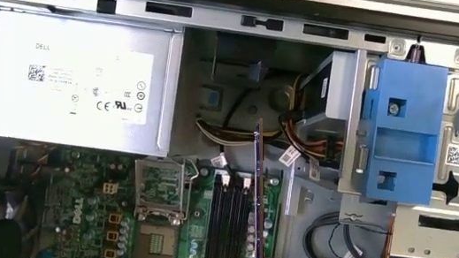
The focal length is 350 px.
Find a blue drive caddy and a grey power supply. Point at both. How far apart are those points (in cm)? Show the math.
Blue drive caddy: at (397, 136), depth ≈ 20.9 cm
Grey power supply: at (66, 87), depth ≈ 21.2 cm
Difference in the image plane ≈ 20.2 cm
Depth difference = 21.2 − 20.9 = 0.3 cm
Straight-line distance = √(difference in the image plane² + depth difference²) = √(20.2² + 0.3²) = 20.2 cm
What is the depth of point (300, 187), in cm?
36.3
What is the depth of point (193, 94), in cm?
30.3
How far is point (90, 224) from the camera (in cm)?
35.8
